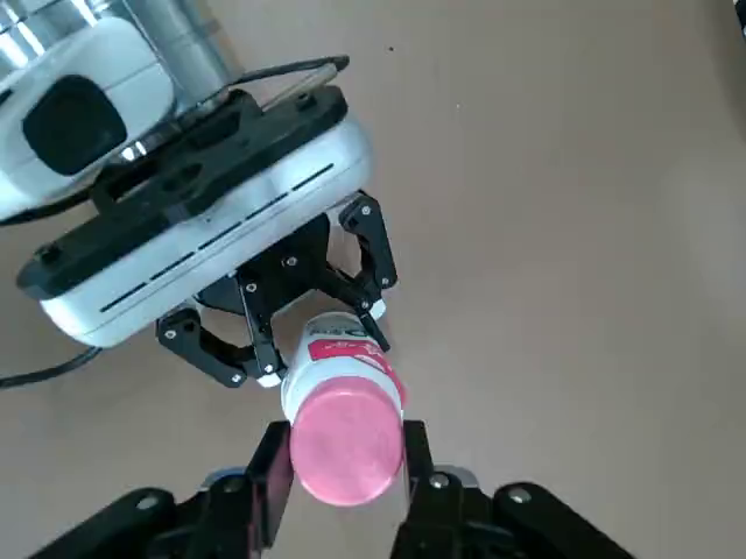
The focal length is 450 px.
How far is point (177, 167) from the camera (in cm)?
12.9
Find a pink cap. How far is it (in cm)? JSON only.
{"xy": [345, 437], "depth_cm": 14.4}
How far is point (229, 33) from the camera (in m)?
0.339
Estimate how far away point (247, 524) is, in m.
0.095
